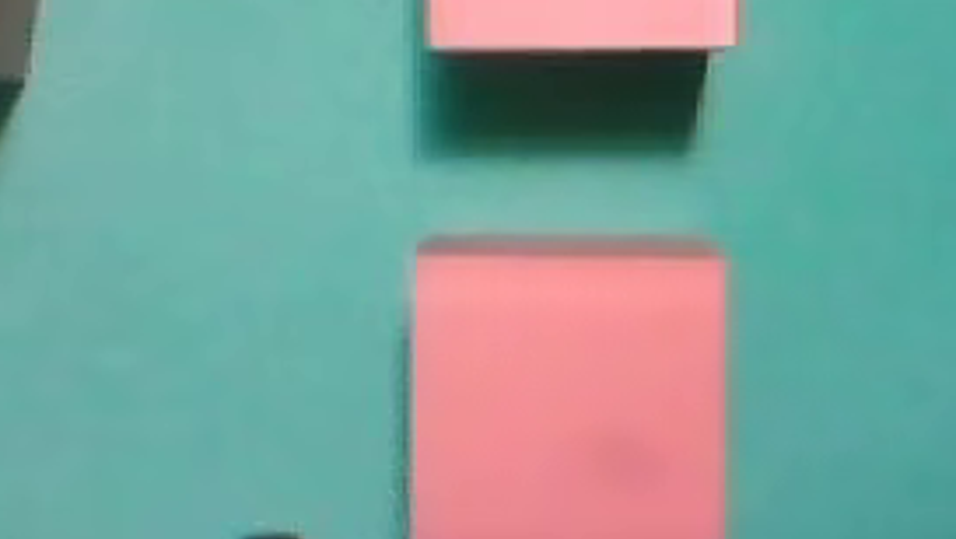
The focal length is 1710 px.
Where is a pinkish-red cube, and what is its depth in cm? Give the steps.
Pixel: (565, 421)
Endpoints: (414, 406), (726, 406)
Size in the image = 726 − 414 = 312 px
True size ≈ 3.0 cm
Distance from the camera = focal length × true size / size in the image = 1710 × 3.0 / 312 = 16.4 cm
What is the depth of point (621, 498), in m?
0.164
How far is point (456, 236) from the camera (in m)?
0.191
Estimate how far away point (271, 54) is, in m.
0.190
